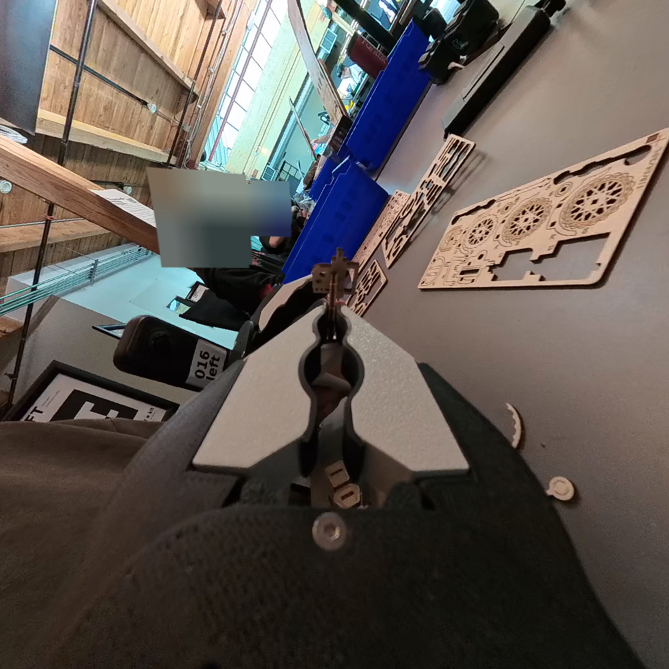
**Compared with the spot at pixel (30, 201), is the laser-cut sheet seen at (540, 226) farther from the camera? Return a boolean.**
false

**Estimate the real-world distance between the laser-cut sheet seen at (540, 226) and the spot at pixel (30, 201).**
Close to 488.4 cm.

**Range to the spot at pixel (13, 309)?**
Around 286.7 cm.

**The spot at pixel (28, 416) — depth?**
The camera is 65.6 cm from the spot at pixel (28, 416).

**For this image, determine the depth of the spot at pixel (151, 346).**
The depth is 21.5 cm.

**What distance separates the spot at pixel (13, 309) from the spot at pixel (151, 346)?**
Somewhere around 405.9 cm.

**What's the distance from my viewpoint to the spot at pixel (661, 81)?**
Maybe 16.7 cm.

